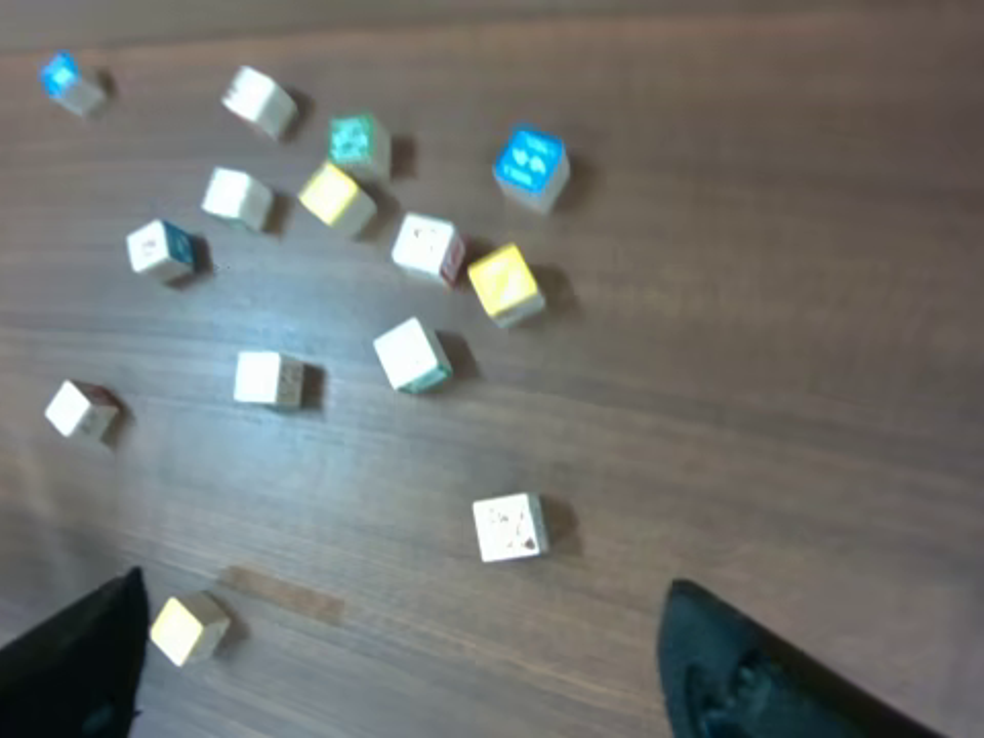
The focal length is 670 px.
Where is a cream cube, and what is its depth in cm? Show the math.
Position in the image: (189, 628)
Opposite edges: (164, 604), (213, 648)
Span in pixels = √((213 - 164)² + (648 - 604)²) = 66 px
Real span ≈ 4.0 cm
Depth = focal length × real span / span in pixels = 670 × 4.0 / 66 = 40.6 cm
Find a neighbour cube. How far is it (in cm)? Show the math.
Position in the image: (406, 347)
Opposite edges: (396, 325), (427, 388)
Span in pixels = √((427 - 396)² + (388 - 325)²) = 70 px
Real span ≈ 4.0 cm
Depth = focal length × real span / span in pixels = 670 × 4.0 / 70 = 38.3 cm
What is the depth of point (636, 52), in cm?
38.9
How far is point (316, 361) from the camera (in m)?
0.428
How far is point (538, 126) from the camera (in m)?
0.403
